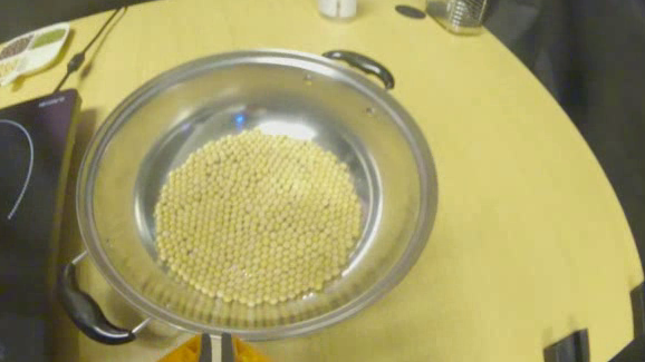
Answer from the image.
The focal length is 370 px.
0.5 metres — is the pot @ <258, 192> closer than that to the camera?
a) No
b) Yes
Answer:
b
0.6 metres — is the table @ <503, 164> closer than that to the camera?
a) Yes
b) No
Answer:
a
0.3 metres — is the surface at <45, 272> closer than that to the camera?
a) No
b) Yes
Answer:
b
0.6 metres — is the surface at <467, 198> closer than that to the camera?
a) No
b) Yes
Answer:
b
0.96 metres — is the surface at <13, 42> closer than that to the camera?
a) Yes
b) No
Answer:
a
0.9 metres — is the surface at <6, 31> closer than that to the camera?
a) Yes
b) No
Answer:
a
